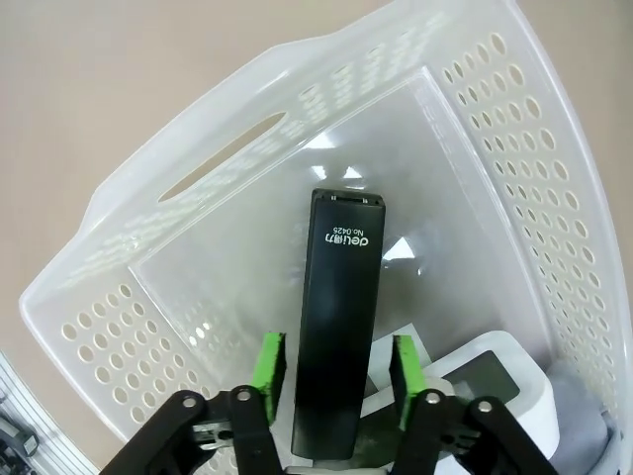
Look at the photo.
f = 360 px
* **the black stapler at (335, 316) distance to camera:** 14.3 cm.
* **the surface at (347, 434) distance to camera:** 14.5 cm.
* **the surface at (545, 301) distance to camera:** 16.9 cm.
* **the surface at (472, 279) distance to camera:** 17.7 cm.
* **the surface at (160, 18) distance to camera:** 15.2 cm.
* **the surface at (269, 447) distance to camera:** 8.0 cm.
